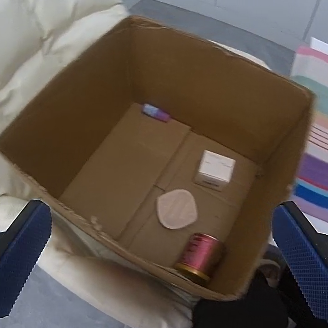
Give me the width of the pale pink square box at pixel (x=216, y=167), please.
About 5.5cm.
Quick check: the beige oval puff at pixel (x=177, y=208) wider than 5cm? Answer yes or no.
Yes
How far apart are the small purple tube at pixel (x=156, y=112) and the pale pink square box at pixel (x=216, y=167) in real space, point to point?
Best guess: 16.5cm.
